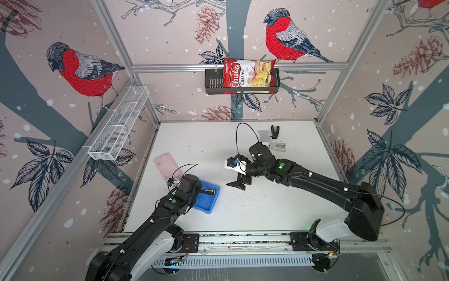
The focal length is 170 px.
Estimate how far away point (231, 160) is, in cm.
62.7
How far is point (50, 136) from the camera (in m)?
0.545
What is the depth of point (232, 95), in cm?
113.2
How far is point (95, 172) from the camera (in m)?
0.719
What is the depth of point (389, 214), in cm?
74.0
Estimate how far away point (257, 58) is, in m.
0.935
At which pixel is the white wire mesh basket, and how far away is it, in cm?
(119, 120), 80.9 cm
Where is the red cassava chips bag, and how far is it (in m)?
(237, 73), 0.892 m
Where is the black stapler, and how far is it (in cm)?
(274, 134), 112.2 cm
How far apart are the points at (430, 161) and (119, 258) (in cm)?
98.6
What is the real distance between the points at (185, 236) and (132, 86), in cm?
80.1
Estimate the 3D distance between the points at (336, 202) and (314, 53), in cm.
78.9
